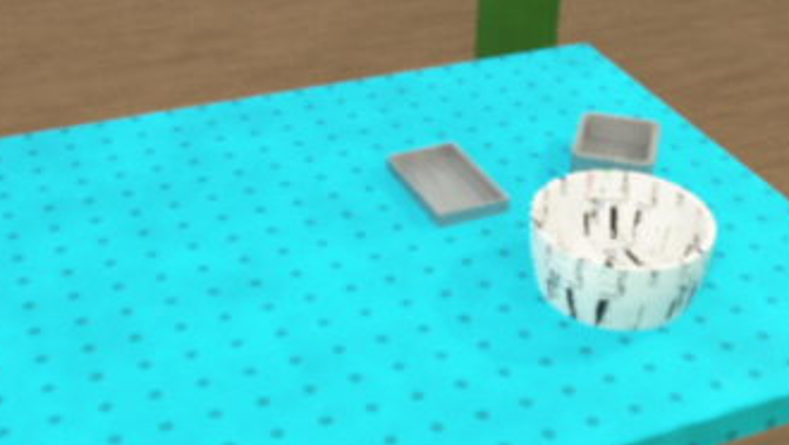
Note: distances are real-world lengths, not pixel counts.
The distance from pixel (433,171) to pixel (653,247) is 199 mm.
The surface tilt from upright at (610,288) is 5 deg.
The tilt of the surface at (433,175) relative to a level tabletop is 1 deg.
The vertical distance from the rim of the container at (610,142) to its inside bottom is 23 mm.
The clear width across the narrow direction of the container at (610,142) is 58 mm.
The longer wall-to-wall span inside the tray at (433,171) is 96 mm.
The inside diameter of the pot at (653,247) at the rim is 122 mm.
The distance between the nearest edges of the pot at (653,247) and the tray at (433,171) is 56 mm.
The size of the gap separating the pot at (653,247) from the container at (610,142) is 66 mm.
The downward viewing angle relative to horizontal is 33 deg.
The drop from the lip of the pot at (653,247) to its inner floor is 54 mm.
